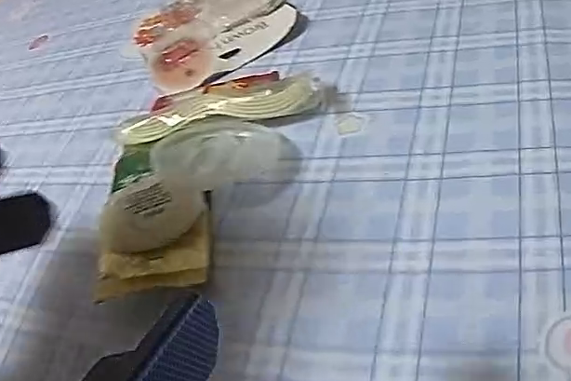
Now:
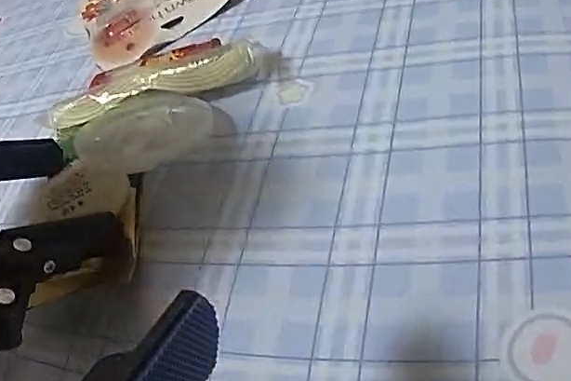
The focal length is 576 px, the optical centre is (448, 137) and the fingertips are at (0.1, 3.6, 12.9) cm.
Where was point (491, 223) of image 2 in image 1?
[529, 240]
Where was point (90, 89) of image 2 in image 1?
[154, 111]
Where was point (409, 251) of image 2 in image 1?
[460, 262]
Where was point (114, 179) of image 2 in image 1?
[190, 194]
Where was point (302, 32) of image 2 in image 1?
[355, 69]
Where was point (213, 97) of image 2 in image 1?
[275, 124]
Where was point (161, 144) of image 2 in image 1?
[231, 164]
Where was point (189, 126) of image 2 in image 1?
[256, 149]
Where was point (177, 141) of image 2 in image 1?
[245, 162]
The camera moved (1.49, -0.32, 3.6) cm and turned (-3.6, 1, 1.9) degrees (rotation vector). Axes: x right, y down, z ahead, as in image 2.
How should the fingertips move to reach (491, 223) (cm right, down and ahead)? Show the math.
In image 1: (529, 240)
Lens distortion: small
Corrected for the turn = (529, 240) rotated by (3.6, -1, -1.9) degrees = (521, 200)
Parallax in x = 521 - 491 = 30 px
Pixels from centre = 521 - 448 = 73 px
Depth = (focal length * move right - pixels from centre * move ahead) / parallax = (576 * 1.49 - 73 * 3.6) / 30 = (858.24 - 262.8) / 30 = 595.44 / 30 = 19.8 cm
Right of the camera = (x - centre x) * depth / focal length = (491 - 448) * 19.8 / 576 = 1.5 cm
Down from the camera = (y - centre y) * depth / focal length = (223 - 137) * 19.8 / 576 = 3.0 cm
Offset = (right, down, depth) - fingertips = (1.5, 3.0, 19.8) - (0.1, 3.6, 12.9) = (1.4, -0.6, 6.9) cm
Between the fingers? no
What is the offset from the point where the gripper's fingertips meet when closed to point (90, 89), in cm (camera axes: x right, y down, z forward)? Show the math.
In image 1: (154, 111)
Lens distortion: too large to triangulate
Depth by eye: about 27.2 cm
Right of the camera: about -19.8 cm
Down from the camera: about -2.6 cm
Offset = (right, down, depth) - fingertips = (-19.8, -2.6, 27.2) - (0.1, 3.6, 12.9) = (-19.9, -6.2, 14.3) cm
Between the fingers? no
